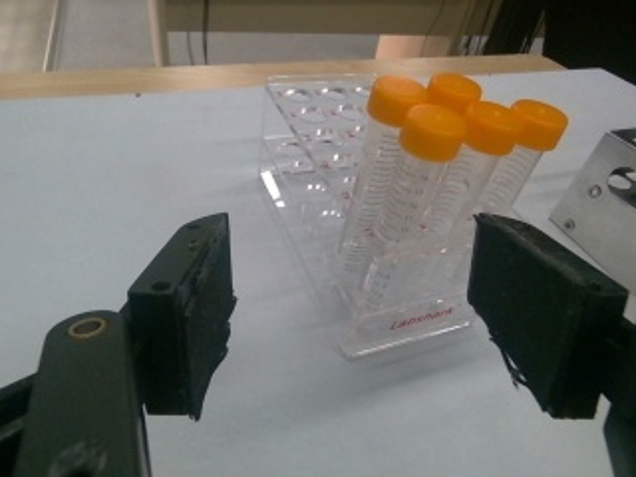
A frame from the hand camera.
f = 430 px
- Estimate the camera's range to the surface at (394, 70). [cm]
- Approx. 53.8 centimeters
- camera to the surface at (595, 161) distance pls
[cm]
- Approx. 28.2 centimeters
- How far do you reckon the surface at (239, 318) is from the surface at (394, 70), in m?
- Approx. 0.428 meters
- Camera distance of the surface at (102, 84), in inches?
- Approx. 16.3 inches
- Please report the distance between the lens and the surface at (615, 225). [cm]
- Approx. 27.7 centimeters
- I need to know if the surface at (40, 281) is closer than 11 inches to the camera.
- Yep
